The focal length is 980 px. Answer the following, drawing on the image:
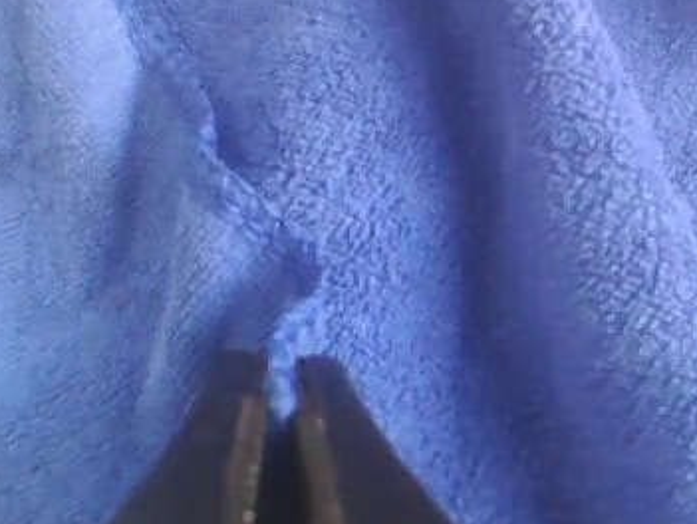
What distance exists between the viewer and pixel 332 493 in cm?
8.7

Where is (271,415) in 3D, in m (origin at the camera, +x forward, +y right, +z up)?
(0.105, -0.008, -0.016)

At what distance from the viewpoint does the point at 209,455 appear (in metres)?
0.092

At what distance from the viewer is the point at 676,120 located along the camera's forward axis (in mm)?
156

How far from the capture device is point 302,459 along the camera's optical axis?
0.309ft

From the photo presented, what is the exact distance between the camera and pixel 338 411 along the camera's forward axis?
0.102 meters

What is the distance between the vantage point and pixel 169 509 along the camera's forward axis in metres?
0.083

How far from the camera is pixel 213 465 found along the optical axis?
9.0 centimetres

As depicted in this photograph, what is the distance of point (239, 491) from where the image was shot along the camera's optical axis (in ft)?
0.284

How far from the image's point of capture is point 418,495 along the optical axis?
0.290 ft
